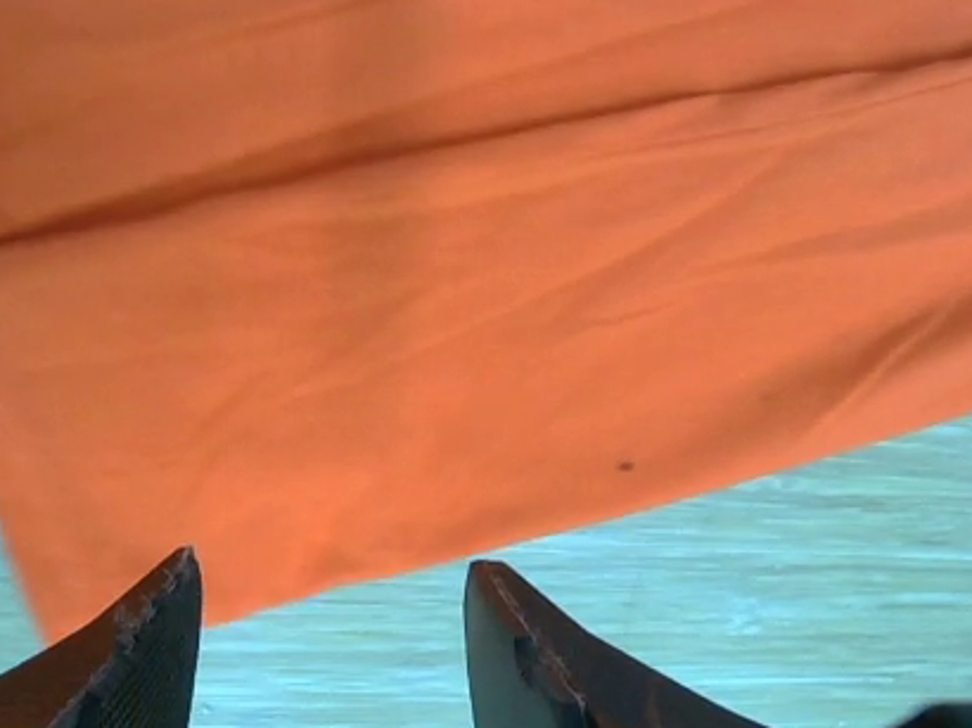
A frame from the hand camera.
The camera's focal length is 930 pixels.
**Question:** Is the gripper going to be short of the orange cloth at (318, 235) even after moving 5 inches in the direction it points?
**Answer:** no

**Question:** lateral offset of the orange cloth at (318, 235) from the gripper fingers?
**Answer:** left by 0.2 inches

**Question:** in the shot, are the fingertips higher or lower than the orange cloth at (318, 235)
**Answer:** lower

